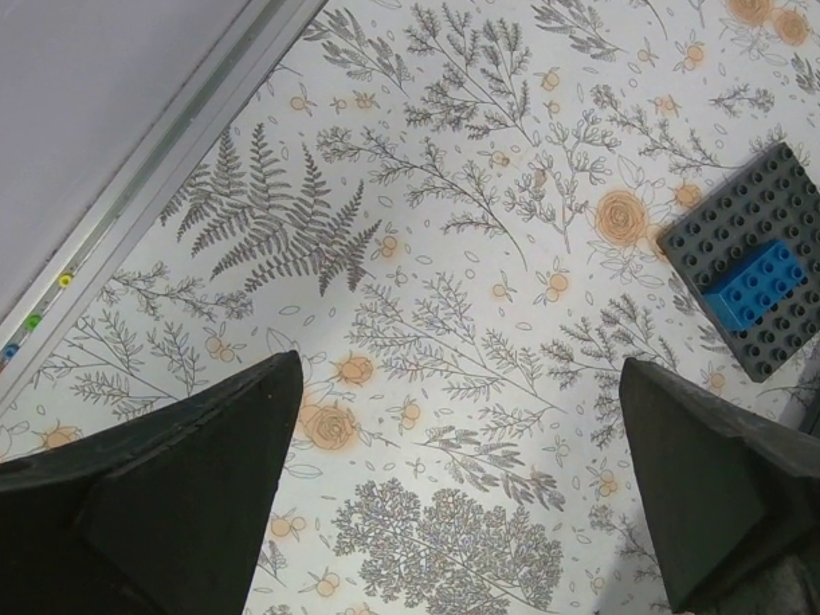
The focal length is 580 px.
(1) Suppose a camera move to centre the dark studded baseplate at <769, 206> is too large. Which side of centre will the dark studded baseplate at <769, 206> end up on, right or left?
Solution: left
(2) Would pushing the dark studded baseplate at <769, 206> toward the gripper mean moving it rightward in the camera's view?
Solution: no
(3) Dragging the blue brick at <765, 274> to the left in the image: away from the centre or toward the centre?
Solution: toward the centre
